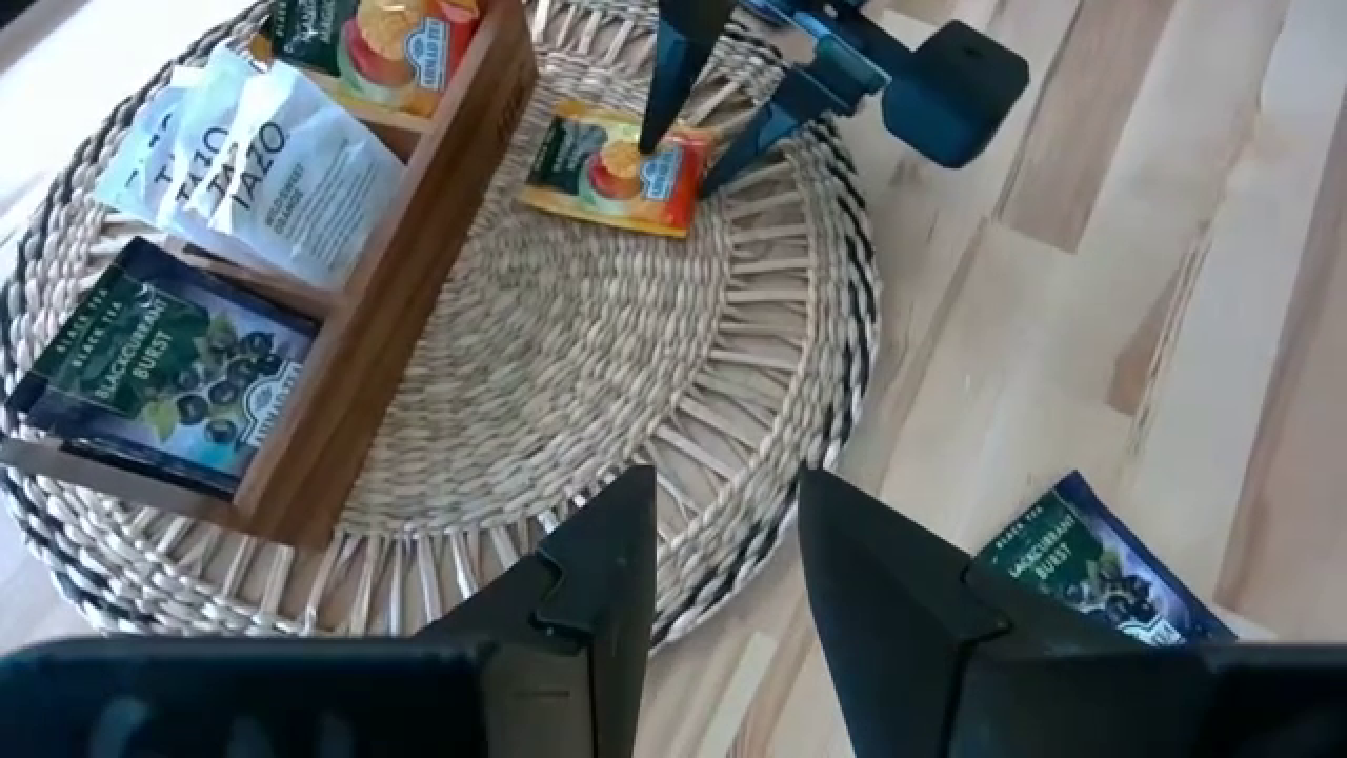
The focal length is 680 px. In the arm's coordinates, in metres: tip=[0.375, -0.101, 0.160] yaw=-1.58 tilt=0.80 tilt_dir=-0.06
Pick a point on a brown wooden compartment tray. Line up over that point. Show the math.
Brown wooden compartment tray: pixel (400, 251)
Going straight down, the gripper lands at: (692, 617)
Error right in the picture ≈ -0.110 m
Error up in the picture ≈ 0.126 m
Picture right, in the arm's axes = (cos(yaw), sin(yaw)) = (cos(-1.58), sin(-1.58)) = (-0.009, -1.000)
Picture up, in the arm's axes = (-sin(yaw), cos(yaw)) = (1.000, -0.009)
Move = error right × picture right + error up × picture up = -0.110 × (-0.009, -1.000) + 0.126 × (1.000, -0.009) = (0.127, 0.109) m
New position = tip + move = (0.375, -0.101) + (0.127, 0.109) = (0.502, 0.008) m
Length of the move = √(0.127² + 0.109²) = 0.167 m
Lined up already (within 0.02 m)? 0.167 ≥ 0.02, so no
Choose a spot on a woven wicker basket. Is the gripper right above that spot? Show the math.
Woven wicker basket: pixel (630, 401)
Going straight down, the gripper lands at: (692, 617)
Error right in the picture ≈ -0.024 m
Error up in the picture ≈ 0.083 m
Picture right, in the arm's axes = (cos(yaw), sin(yaw)) = (cos(-1.58), sin(-1.58)) = (-0.009, -1.000)
Picture up, in the arm's axes = (-sin(yaw), cos(yaw)) = (1.000, -0.009)
Move = error right × picture right + error up × picture up = -0.024 × (-0.009, -1.000) + 0.083 × (1.000, -0.009) = (0.083, 0.023) m
New position = tip + move = (0.375, -0.101) + (0.083, 0.023) = (0.458, -0.078) m
Length of the move = √(0.083² + 0.023²) = 0.086 m
Lined up (within 0.02 m)? 0.086 ≥ 0.02, so no
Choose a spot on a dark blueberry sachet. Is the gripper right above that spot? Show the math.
Dark blueberry sachet: pixel (156, 369)
Going straight down, the gripper lands at: (692, 617)
Error right in the picture ≈ -0.178 m
Error up in the picture ≈ 0.071 m
Picture right, in the arm's axes = (cos(yaw), sin(yaw)) = (cos(-1.58), sin(-1.58)) = (-0.009, -1.000)
Picture up, in the arm's axes = (-sin(yaw), cos(yaw)) = (1.000, -0.009)
Move = error right × picture right + error up × picture up = -0.178 × (-0.009, -1.000) + 0.071 × (1.000, -0.009) = (0.073, 0.177) m
New position = tip + move = (0.375, -0.101) + (0.073, 0.177) = (0.448, 0.076) m
Length of the move = √(0.073² + 0.177²) = 0.191 m
Lined up (within 0.02 m)? 0.191 ≥ 0.02, so no
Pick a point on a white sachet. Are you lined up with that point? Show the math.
White sachet: pixel (251, 156)
Going straight down, the gripper lands at: (692, 617)
Error right in the picture ≈ -0.148 m
Error up in the picture ≈ 0.135 m
Picture right, in the arm's axes = (cos(yaw), sin(yaw)) = (cos(-1.58), sin(-1.58)) = (-0.009, -1.000)
Picture up, in the arm's axes = (-sin(yaw), cos(yaw)) = (1.000, -0.009)
Move = error right × picture right + error up × picture up = -0.148 × (-0.009, -1.000) + 0.135 × (1.000, -0.009) = (0.136, 0.147) m
New position = tip + move = (0.375, -0.101) + (0.136, 0.147) = (0.511, 0.046) m
Length of the move = √(0.136² + 0.147²) = 0.200 m
Lined up (within 0.02 m)? 0.200 ≥ 0.02, so no
